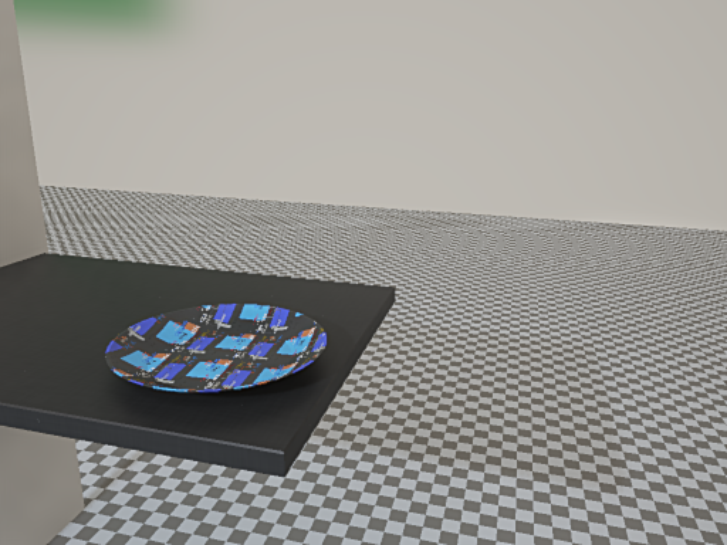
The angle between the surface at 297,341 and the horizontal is 24°.
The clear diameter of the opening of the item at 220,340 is 26.7cm.
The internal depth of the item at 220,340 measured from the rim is 2.3cm.
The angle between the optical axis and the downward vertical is 73°.
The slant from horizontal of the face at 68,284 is 0°.
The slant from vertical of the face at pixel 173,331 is 66°.
